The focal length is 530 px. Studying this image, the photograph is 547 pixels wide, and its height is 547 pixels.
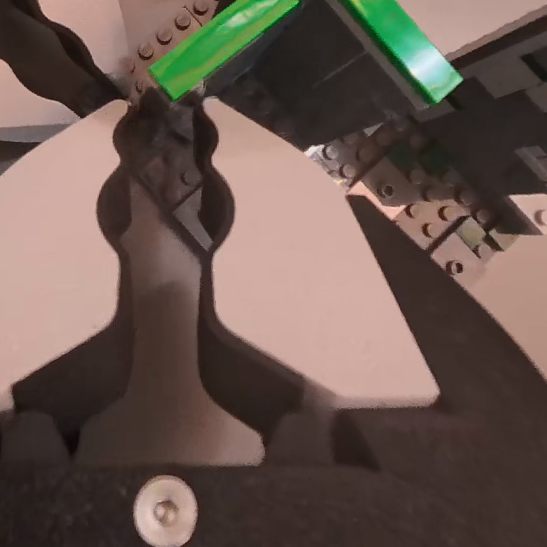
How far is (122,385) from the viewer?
79mm

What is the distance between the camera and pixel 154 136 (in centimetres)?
15.6

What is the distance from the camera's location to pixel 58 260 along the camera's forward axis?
0.078 meters

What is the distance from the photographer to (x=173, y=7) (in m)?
0.159

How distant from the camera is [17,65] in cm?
14.6

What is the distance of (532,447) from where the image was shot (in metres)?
0.072

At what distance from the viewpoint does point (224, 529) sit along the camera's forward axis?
0.182 ft
